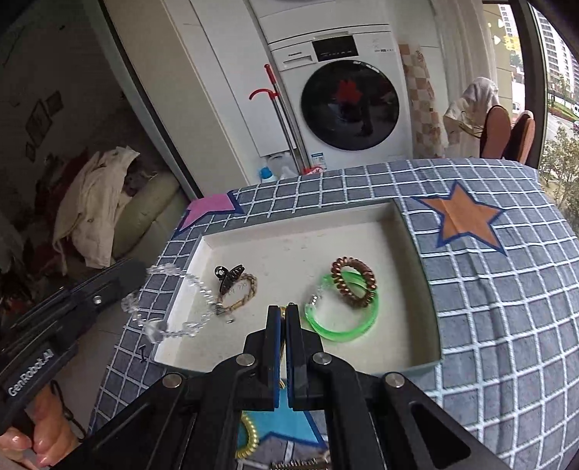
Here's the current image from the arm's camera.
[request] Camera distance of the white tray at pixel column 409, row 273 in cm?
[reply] Roughly 23 centimetres.
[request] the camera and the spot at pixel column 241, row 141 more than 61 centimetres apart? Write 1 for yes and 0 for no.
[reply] 1
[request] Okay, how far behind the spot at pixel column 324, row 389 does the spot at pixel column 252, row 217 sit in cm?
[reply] It's 34 centimetres farther away.
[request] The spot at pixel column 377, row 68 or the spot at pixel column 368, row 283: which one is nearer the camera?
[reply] It's the spot at pixel column 368, row 283.
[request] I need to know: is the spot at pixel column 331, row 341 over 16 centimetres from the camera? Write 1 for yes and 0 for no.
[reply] 1
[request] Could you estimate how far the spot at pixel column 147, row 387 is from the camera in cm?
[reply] Maybe 21 centimetres.
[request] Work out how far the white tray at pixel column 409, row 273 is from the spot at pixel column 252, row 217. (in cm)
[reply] It comes to 27 centimetres.
